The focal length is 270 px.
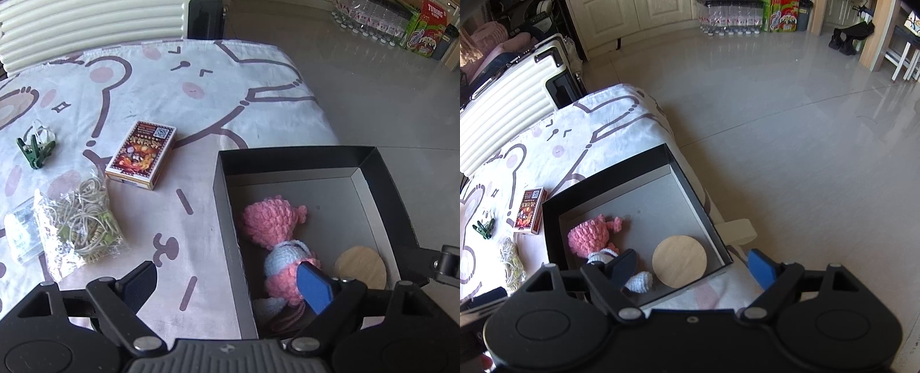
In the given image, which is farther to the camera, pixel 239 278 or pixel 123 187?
pixel 123 187

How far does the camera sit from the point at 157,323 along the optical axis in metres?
0.23

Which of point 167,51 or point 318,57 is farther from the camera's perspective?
point 318,57

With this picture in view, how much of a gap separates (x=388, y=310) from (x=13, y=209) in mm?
389

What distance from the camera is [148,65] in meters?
0.43

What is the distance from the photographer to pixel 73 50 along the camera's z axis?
1.381 feet

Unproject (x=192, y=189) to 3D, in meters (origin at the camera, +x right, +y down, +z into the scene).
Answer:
(-0.044, 0.003, 0.313)

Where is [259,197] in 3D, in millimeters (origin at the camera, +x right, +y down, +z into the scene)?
(35, 13, 310)

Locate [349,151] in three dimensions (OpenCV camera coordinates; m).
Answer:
(0.149, -0.046, 0.310)

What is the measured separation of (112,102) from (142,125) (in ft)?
0.30

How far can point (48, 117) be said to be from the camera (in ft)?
1.14

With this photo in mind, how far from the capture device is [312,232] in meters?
0.30

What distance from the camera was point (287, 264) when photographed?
236 millimetres

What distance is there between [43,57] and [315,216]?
1.893 ft

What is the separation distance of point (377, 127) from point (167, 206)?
28.83 inches

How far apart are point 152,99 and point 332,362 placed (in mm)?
407

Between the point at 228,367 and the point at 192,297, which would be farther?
the point at 192,297

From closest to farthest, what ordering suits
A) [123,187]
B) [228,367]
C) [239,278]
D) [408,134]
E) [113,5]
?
[228,367] < [239,278] < [123,187] < [113,5] < [408,134]

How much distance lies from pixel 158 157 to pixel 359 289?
0.27 m

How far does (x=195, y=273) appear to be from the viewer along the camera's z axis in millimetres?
263

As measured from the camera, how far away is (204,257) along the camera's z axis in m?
0.27

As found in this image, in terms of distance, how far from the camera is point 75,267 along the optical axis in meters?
0.23

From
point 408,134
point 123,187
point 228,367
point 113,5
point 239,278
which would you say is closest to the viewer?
point 228,367
